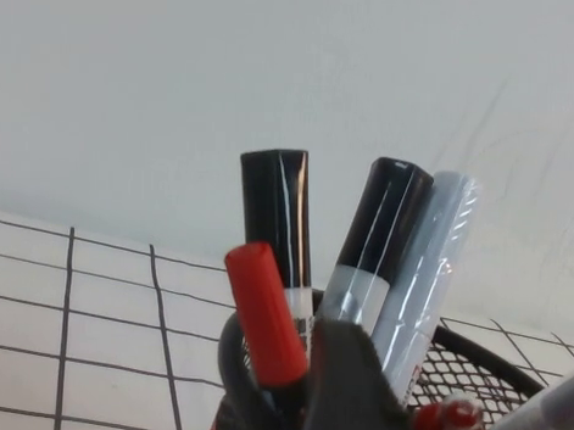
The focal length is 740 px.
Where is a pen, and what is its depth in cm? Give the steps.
Position in the image: (396, 188)
Endpoints: (349, 233), (401, 253)
Apparent size = sqrt((401 - 349)**2 + (253 - 233)**2) = 56 px
Actual size ~ 1.4 cm
Depth = focal length * actual size / apparent size = 740 * 1.4 / 56 = 18.5 cm
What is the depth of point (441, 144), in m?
0.455
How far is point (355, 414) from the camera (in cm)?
8.1
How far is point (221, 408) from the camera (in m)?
0.171
